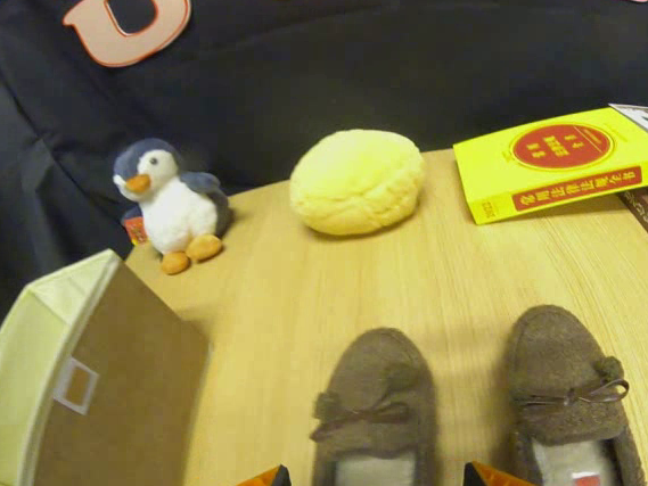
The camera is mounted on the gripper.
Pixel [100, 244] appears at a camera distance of 883 millimetres.
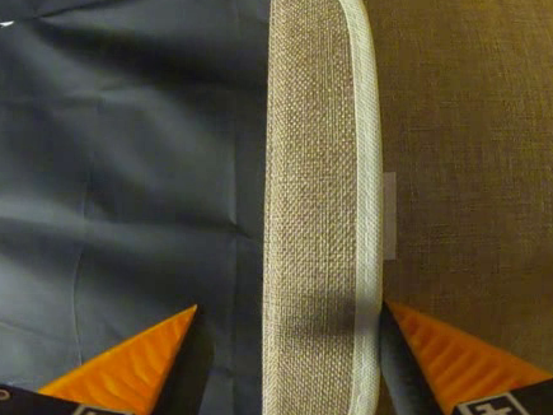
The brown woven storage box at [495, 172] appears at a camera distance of 167 millimetres.
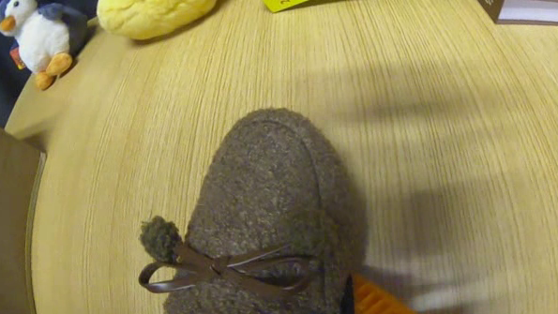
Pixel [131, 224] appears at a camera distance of 231 millimetres.
